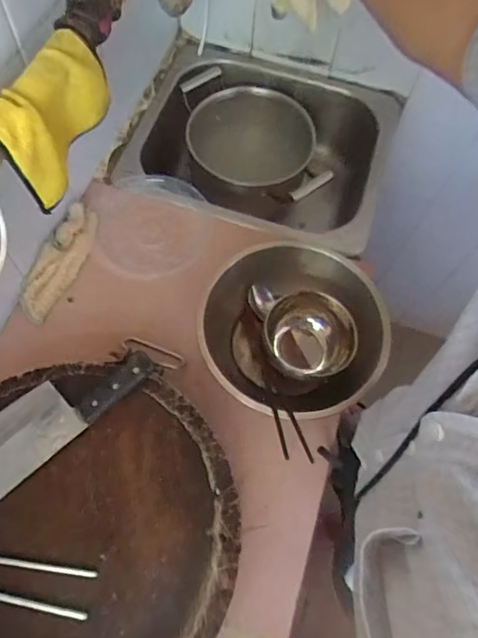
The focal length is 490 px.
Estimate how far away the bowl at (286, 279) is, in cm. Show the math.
Endpoints: (198, 331), (391, 331)
True size ≈ 24.6 cm
Size in the image = 391 - 198 = 193 px
Depth = focal length · true size / size in the image = 490 · 24.6 / 193 = 62.5 cm
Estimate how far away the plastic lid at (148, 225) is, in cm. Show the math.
Endpoints: (97, 227), (210, 227)
True size ≈ 16.5 cm
Size in the image = 210 - 97 = 113 px
Depth = focal length · true size / size in the image = 490 · 16.5 / 113 = 71.5 cm
